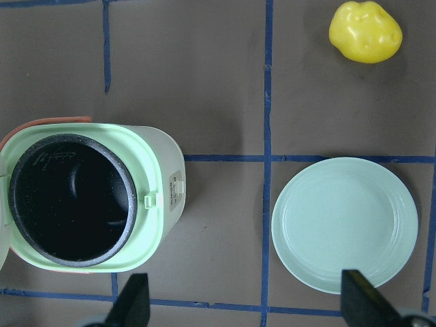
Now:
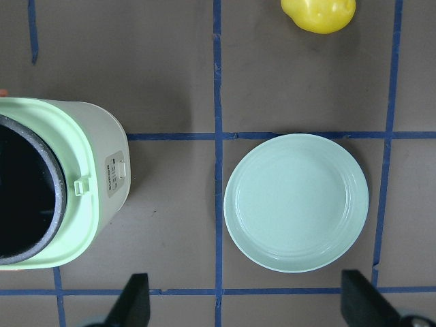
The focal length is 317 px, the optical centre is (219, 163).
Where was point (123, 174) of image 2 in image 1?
[181, 191]
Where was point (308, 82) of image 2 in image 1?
[355, 108]
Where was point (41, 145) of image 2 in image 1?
[119, 164]
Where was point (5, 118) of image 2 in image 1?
[91, 141]
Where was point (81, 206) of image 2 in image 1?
[148, 218]
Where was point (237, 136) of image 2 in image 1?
[285, 158]
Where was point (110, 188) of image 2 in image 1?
[172, 203]
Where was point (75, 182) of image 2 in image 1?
[145, 197]
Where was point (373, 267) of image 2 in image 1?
[423, 294]
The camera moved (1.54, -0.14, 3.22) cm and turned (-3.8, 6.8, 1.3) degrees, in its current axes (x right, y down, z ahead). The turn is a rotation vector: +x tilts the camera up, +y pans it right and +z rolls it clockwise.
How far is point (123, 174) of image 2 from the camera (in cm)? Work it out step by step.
Match in image 1: (181, 191)
Lens distortion: small
Without the rotation = (181, 191) rotated by (3.8, -6.8, -1.3) degrees = (143, 172)
Shift in x = 143 - 123 = 20 px
Pixels from centre = 143 - 219 = -76 px
Depth = (focal length · move right - pixels from centre · move ahead) / shift = (317 · 1.54 - (-76) · 3.22) / 20 = (488.18 - (-244.72)) / 20 = 732.9 / 20 = 36.6 cm
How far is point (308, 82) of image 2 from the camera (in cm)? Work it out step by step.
Match in image 1: (355, 108)
Lens distortion: small
Without the rotation = (355, 108) rotated by (3.8, -6.8, -1.3) degrees = (312, 86)
Shift in x = 312 - 308 = 4 px, too small to triangulate
Depth by eye ≈ 43.3 cm
